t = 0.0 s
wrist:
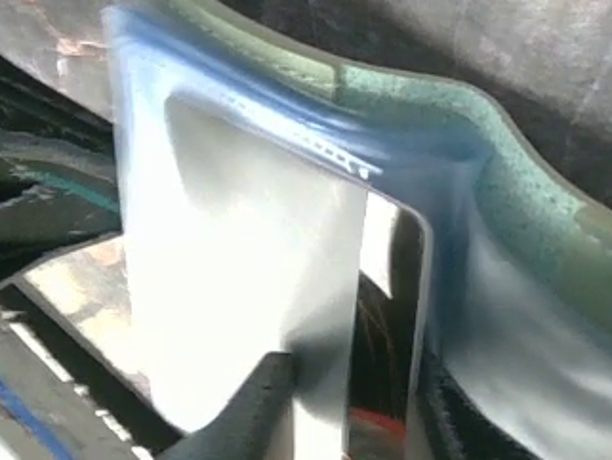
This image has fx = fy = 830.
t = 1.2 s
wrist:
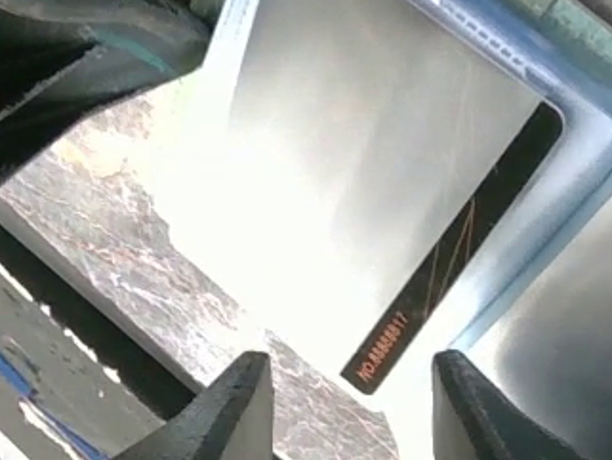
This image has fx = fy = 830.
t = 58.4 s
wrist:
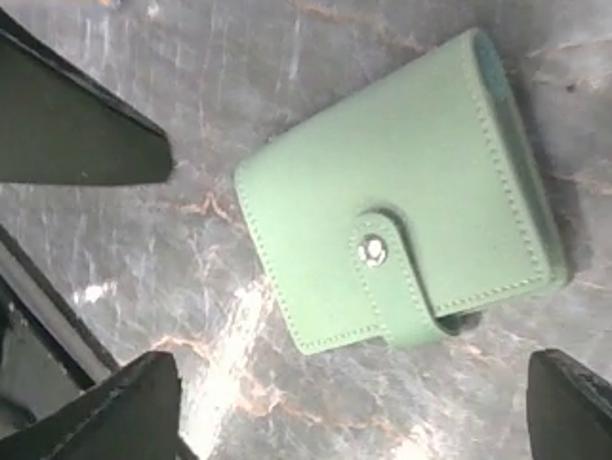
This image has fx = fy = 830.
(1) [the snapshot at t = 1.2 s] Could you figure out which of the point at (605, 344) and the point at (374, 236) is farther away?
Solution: the point at (374, 236)
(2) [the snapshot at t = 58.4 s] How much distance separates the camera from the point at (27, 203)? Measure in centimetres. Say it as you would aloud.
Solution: forty-four centimetres
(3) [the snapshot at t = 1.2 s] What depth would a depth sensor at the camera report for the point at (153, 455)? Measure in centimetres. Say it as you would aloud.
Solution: ten centimetres
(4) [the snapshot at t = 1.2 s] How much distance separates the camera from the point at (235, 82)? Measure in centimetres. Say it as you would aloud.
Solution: fifteen centimetres
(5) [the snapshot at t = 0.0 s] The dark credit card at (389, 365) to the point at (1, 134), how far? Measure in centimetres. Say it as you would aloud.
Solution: seven centimetres
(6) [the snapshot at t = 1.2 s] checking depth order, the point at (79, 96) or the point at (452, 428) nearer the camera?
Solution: the point at (452, 428)
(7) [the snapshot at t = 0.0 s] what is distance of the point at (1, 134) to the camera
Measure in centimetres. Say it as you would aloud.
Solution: thirteen centimetres
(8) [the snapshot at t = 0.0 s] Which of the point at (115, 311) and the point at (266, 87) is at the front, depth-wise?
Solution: the point at (266, 87)
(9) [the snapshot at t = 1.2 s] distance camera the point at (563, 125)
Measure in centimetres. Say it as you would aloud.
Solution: twelve centimetres
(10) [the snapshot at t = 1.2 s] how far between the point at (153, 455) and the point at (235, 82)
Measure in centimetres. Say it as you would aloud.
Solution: eight centimetres
